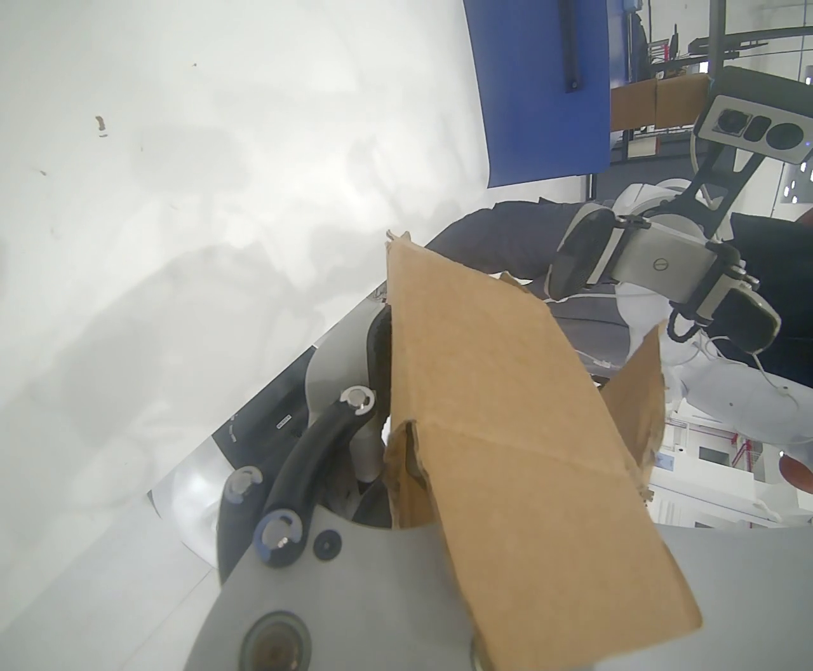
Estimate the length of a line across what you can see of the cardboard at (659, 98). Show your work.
Real size ~ 8.8 cm
Endpoints: (657, 79), (663, 127)
Size in pixels = sqrt((663 - 657)**2 + (127 - 79)**2) = 48 px
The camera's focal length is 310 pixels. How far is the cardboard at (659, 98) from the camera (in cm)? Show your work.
Distance from the camera = focal length * real size / size in pixels = 310 * 8.8 / 48 = 56.8 cm
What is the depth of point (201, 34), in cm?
19.6
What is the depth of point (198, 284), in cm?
22.1
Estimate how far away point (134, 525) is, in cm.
63.4
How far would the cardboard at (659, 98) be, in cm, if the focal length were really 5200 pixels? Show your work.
Distance from the camera = focal length * real size / size in pixels = 5200 * 8.8 / 48 = 953.3 cm
